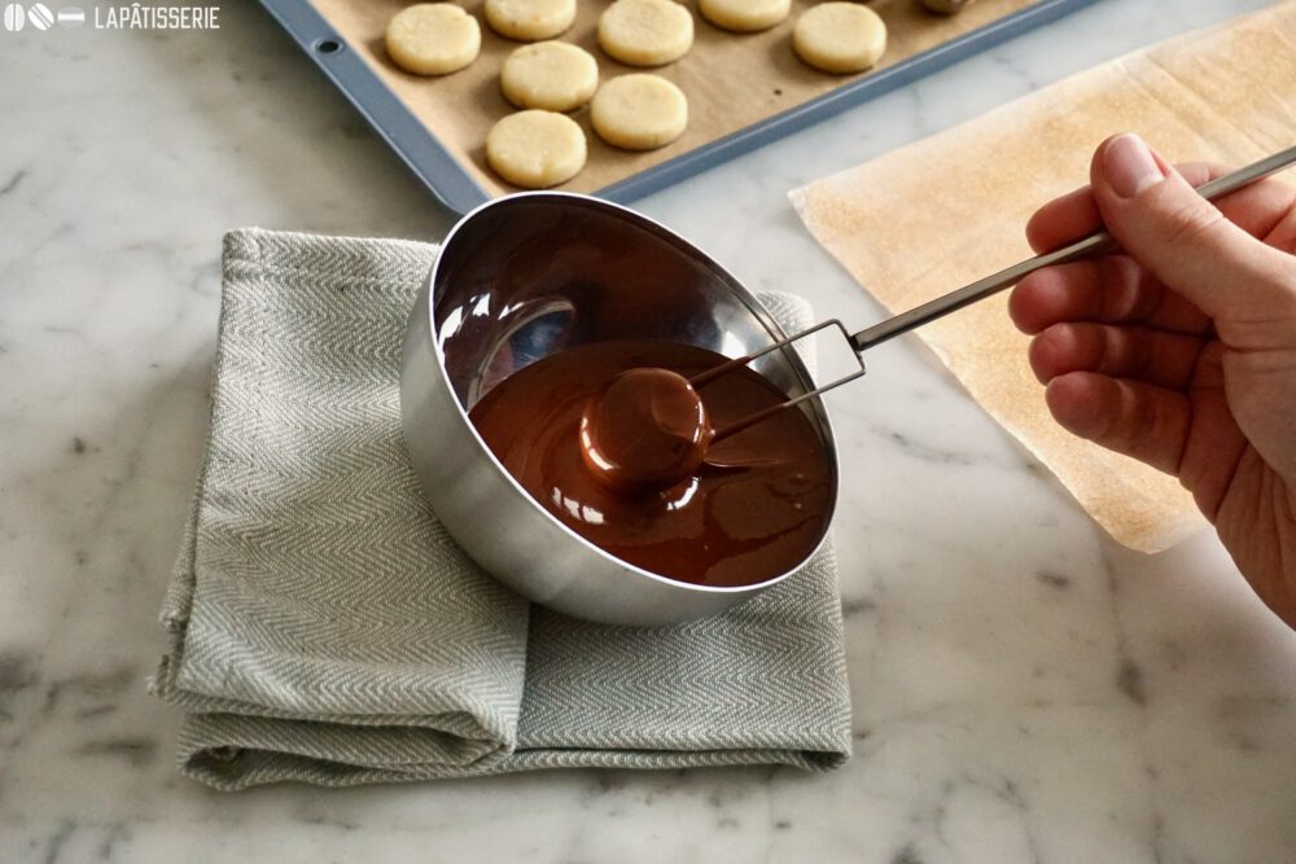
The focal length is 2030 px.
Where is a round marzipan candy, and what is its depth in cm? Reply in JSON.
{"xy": [535, 149], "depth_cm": 68.9}
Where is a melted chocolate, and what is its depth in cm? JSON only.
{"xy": [692, 513], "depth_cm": 53.7}
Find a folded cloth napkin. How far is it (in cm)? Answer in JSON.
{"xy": [402, 604], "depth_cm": 53.2}
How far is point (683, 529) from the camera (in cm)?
53.3
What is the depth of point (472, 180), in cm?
67.7
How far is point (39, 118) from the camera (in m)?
0.703
